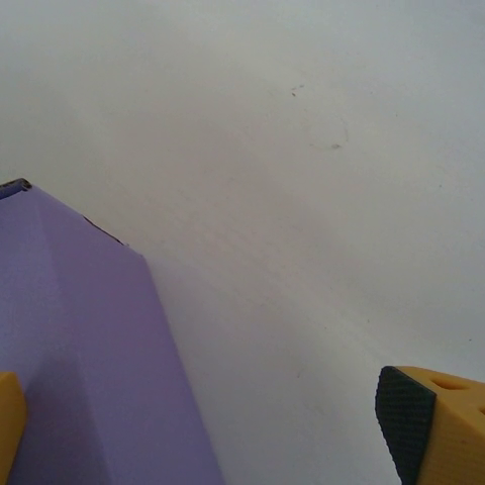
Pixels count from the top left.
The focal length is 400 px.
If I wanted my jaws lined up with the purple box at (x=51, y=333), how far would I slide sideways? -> Left: 3.9cm.
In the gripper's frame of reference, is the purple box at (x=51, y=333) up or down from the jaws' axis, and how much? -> Up: 1.0cm.
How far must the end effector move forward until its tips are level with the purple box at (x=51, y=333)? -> 0.9cm.
